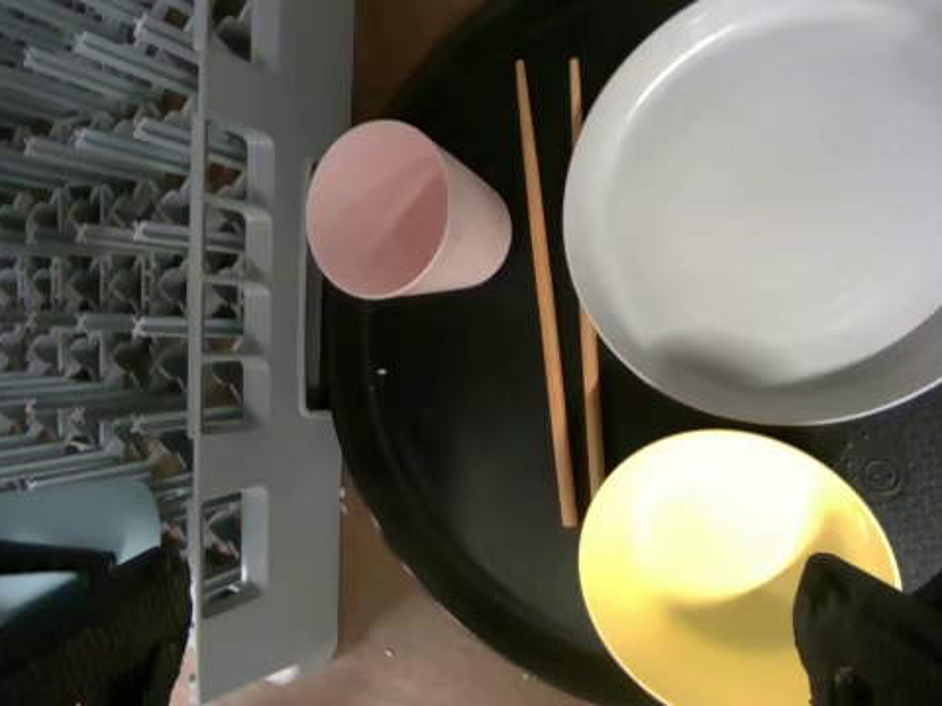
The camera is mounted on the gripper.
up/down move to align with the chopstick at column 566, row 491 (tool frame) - down: 128 millimetres
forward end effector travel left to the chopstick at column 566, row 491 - 194 millimetres
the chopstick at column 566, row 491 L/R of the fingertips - right
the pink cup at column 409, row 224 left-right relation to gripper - left
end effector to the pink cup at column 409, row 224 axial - 224 millimetres
